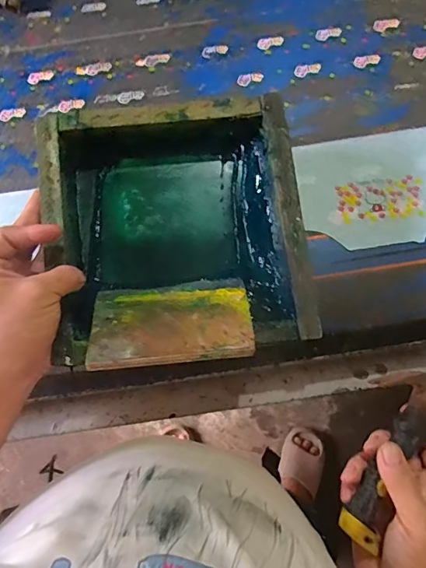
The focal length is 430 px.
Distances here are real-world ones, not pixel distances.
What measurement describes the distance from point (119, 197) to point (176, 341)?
0.188 metres

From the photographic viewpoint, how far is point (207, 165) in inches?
18.88

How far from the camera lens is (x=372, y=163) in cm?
51.5

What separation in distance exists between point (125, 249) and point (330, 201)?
23.9 centimetres

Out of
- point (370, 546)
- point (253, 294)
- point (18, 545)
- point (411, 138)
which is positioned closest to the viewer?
point (18, 545)

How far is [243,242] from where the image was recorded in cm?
45.9

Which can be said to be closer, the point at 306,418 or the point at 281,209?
the point at 281,209

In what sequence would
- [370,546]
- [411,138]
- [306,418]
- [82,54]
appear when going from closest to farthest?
[370,546], [411,138], [82,54], [306,418]

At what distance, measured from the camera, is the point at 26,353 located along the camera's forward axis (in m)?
0.357

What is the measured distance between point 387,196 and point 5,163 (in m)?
0.462

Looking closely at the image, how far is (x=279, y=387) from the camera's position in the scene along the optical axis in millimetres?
462

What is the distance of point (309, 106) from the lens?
0.540 meters

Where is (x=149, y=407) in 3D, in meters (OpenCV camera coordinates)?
(-0.068, 0.131, 0.462)

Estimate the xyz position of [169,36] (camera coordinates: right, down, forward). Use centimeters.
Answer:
(-5.9, -33.2, 58.2)

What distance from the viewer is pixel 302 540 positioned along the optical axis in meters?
0.344

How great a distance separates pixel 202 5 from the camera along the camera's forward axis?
23.28 inches

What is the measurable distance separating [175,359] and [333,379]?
0.623ft

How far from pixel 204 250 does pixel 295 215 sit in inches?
4.06

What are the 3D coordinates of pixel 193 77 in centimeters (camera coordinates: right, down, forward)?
(-2.6, -26.7, 56.1)

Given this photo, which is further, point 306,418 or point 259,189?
point 306,418

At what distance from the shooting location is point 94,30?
0.588 meters

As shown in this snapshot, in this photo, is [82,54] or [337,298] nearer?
[337,298]

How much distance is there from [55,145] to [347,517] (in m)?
0.437
